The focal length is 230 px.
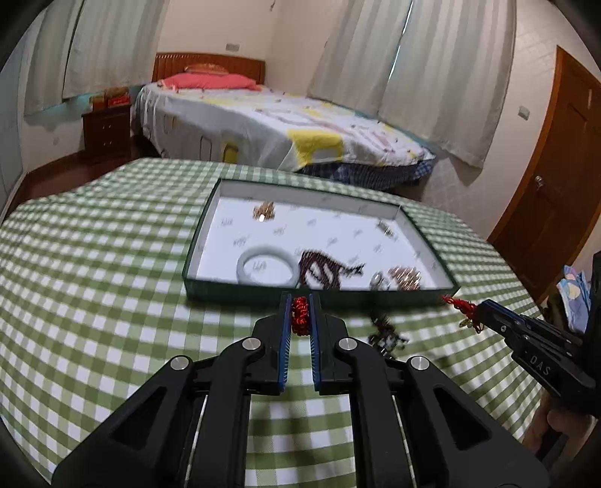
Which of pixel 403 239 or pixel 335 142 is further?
pixel 335 142

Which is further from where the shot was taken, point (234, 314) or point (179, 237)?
point (179, 237)

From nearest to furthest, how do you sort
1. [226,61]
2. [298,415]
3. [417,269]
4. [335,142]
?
[298,415]
[417,269]
[335,142]
[226,61]

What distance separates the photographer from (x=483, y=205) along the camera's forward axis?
1314mm

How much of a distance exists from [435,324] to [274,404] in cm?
21.5

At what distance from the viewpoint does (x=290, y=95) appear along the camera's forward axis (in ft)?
6.49

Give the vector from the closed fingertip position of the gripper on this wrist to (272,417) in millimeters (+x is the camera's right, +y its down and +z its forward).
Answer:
(-21, 96, 6)

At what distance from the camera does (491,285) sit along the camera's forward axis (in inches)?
13.32

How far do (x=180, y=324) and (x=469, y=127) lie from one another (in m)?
1.81

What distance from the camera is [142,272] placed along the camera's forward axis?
205 millimetres

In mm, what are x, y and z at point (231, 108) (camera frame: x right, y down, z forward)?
(-230, -443, 651)

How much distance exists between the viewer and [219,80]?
1.58 m

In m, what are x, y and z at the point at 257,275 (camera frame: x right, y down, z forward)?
(-0.047, 0.036, 0.245)

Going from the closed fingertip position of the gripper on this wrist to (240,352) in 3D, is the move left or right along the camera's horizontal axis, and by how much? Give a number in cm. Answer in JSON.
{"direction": "left", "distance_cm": 1.9}

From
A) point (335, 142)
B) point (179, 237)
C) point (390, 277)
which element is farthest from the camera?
point (335, 142)

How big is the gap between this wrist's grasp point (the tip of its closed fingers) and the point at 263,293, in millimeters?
78

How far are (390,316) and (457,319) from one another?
0.12 metres

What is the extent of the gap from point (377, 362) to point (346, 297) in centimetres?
15.9

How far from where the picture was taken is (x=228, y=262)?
249 millimetres

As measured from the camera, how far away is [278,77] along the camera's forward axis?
218.5cm

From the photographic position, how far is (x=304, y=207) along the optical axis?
380 millimetres

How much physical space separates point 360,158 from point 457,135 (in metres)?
1.10

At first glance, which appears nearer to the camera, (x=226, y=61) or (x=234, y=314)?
(x=234, y=314)

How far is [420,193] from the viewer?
5.412ft

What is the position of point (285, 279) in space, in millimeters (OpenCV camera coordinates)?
(-17, 40, 249)

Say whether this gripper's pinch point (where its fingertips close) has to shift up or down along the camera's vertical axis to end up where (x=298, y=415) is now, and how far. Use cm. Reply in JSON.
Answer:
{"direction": "down", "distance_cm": 9.8}

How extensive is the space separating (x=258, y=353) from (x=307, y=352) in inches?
5.36
